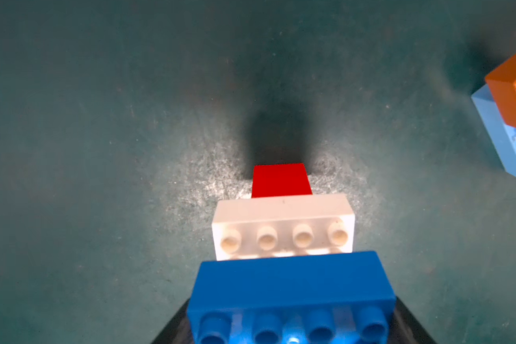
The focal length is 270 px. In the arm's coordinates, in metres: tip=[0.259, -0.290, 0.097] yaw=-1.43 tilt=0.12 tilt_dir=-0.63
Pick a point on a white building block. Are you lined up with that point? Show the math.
White building block: pixel (281, 226)
Spot straight below the gripper: (290, 319)
Offset right in the image ≈ -0.002 m
Offset up in the image ≈ 0.021 m
Image right, in the arm's axes = (cos(yaw), sin(yaw)) = (cos(-1.43), sin(-1.43)) = (0.140, -0.990)
Image up, in the arm's axes = (-sin(yaw), cos(yaw)) = (0.990, 0.140)
Move = offset right × image right + offset up × image up = -0.002 × (0.140, -0.990) + 0.021 × (0.990, 0.140) = (0.021, 0.005) m
Goal = tip + move = (0.259, -0.290) + (0.021, 0.005) = (0.280, -0.285) m
Length of the move = √(0.021² + 0.005²) = 0.022 m
Lined up (within 0.02 m)? 0.022 ≥ 0.02, so no
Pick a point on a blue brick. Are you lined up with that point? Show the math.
Blue brick: pixel (278, 315)
Spot straight below the gripper: (290, 319)
Offset right in the image ≈ -0.005 m
Offset up in the image ≈ 0.016 m
Image right, in the arm's axes = (cos(yaw), sin(yaw)) = (cos(-1.43), sin(-1.43)) = (0.140, -0.990)
Image up, in the arm's axes = (-sin(yaw), cos(yaw)) = (0.990, 0.140)
Move = offset right × image right + offset up × image up = -0.005 × (0.140, -0.990) + 0.016 × (0.990, 0.140) = (0.015, 0.007) m
Goal = tip + move = (0.259, -0.290) + (0.015, 0.007) = (0.274, -0.283) m
Length of the move = √(0.015² + 0.007²) = 0.017 m
Lined up (within 0.02 m)? 0.017 < 0.02, so yes
